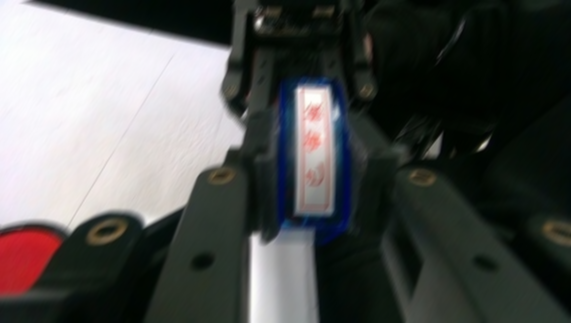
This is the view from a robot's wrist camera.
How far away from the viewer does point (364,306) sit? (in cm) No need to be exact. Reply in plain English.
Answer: Estimated at 24 centimetres.
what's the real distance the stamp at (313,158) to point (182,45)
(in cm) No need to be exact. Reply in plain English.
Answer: I get 44 centimetres.
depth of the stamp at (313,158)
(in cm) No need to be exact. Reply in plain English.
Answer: That's 10 centimetres.
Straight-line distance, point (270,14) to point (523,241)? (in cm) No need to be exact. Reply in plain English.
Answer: Looks like 15 centimetres.
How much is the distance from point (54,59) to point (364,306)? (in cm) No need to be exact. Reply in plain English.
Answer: 45 centimetres
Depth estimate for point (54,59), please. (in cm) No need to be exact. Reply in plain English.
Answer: It's roughly 36 centimetres from the lens.
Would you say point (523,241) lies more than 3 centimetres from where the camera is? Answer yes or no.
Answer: Yes
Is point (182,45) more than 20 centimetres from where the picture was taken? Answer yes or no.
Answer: Yes
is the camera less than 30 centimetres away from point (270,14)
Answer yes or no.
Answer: Yes
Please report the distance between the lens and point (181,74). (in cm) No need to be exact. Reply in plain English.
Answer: I'd say 40 centimetres.
